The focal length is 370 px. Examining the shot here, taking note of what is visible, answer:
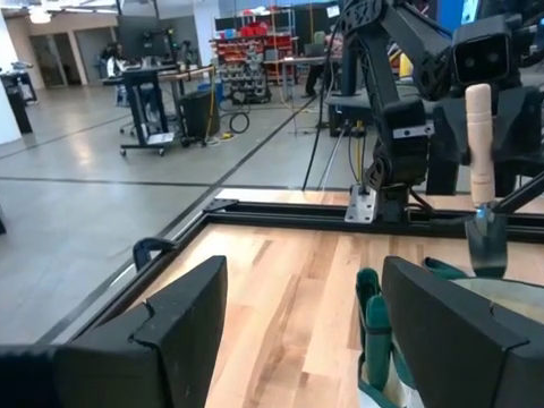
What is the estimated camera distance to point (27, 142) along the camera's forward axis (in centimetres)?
530.5

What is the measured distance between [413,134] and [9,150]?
6.050 meters

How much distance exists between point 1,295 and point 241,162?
2313 millimetres

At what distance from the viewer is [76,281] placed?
213.5 cm

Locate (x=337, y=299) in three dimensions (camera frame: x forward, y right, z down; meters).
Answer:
(0.511, 0.091, 0.134)

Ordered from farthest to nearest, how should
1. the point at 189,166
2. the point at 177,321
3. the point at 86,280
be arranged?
the point at 189,166
the point at 86,280
the point at 177,321

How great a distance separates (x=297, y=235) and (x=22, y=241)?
272.0cm

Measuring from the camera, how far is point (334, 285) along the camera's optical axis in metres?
0.541

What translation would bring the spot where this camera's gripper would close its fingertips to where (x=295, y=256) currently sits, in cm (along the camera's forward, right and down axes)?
(51.2, 2.9, 6.9)

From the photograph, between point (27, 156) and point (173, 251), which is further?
point (27, 156)

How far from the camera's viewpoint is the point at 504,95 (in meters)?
0.318

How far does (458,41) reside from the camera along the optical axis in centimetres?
33.0

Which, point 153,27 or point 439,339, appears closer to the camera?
point 439,339

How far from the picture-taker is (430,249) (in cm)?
60.0

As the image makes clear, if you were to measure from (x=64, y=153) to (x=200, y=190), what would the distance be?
2567 millimetres

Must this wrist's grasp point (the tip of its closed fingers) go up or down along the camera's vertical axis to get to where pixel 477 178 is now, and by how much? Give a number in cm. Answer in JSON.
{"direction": "up", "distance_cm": 4.1}

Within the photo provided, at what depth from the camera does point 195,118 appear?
4490 millimetres

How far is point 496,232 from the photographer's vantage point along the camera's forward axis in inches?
11.88

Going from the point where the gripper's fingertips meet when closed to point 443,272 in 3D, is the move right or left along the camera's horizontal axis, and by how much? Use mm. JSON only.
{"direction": "right", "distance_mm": 141}

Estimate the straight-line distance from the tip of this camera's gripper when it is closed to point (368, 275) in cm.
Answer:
15.6

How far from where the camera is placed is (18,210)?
125.36 inches

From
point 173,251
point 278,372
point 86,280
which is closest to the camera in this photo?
point 278,372

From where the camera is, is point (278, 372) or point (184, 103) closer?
point (278, 372)

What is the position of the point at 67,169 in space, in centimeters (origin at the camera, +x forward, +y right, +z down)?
(410.2, -229.8, -38.7)

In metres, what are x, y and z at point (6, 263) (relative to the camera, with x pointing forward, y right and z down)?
(2.383, -1.745, 0.391)

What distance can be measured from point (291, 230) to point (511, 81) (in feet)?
1.465

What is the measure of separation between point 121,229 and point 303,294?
8.023 feet
